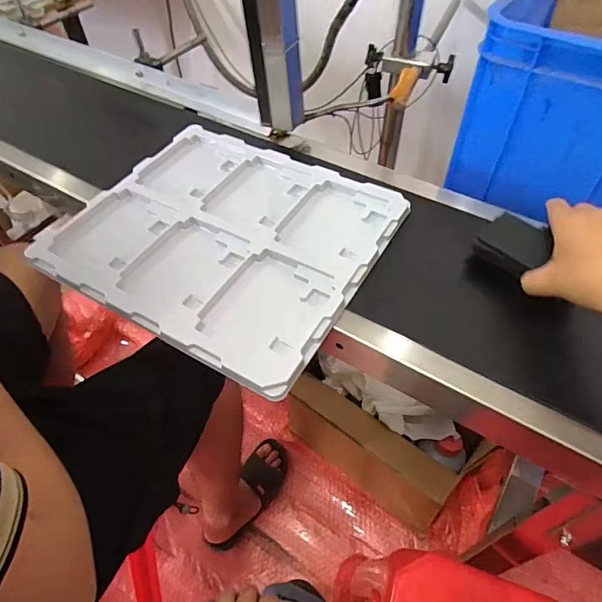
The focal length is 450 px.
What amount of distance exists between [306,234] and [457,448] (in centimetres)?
56.7

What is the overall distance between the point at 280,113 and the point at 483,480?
2.649 ft

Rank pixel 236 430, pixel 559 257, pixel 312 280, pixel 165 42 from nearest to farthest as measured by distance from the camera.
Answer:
1. pixel 559 257
2. pixel 312 280
3. pixel 236 430
4. pixel 165 42

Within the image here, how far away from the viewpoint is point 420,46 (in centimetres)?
76.0

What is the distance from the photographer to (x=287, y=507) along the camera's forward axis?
3.328ft

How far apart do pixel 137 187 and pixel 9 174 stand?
0.182 metres

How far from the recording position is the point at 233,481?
2.910ft

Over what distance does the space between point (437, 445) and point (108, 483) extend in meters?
0.568

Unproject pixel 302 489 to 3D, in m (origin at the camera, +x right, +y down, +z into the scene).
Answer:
(0.003, 0.433, 1.033)

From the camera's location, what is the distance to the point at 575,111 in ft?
1.787

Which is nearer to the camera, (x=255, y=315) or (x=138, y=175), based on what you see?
(x=255, y=315)

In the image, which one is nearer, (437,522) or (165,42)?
(437,522)

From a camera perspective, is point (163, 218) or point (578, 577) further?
point (578, 577)

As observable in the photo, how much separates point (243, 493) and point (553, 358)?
70.9 cm

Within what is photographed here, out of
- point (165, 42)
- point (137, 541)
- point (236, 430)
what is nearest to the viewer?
point (137, 541)

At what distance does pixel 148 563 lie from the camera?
836 millimetres

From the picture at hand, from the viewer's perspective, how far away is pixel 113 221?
1.650 ft

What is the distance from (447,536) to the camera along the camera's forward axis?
919 mm

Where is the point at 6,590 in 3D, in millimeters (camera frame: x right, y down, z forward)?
(-158, 155, 241)

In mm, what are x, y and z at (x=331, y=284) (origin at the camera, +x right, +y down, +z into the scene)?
(30, -16, 433)

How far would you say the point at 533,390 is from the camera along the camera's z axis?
1.482 ft

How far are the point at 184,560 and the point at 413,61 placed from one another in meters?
1.058

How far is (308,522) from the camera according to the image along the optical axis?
3.274ft
